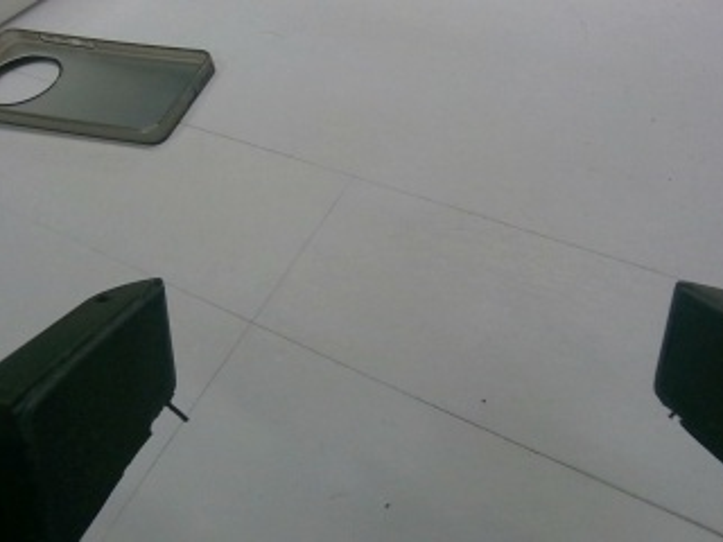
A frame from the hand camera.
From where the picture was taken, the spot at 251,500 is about 17.3 centimetres away.
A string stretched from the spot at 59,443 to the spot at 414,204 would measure 19.6 centimetres.
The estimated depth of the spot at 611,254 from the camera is 21.2 centimetres.
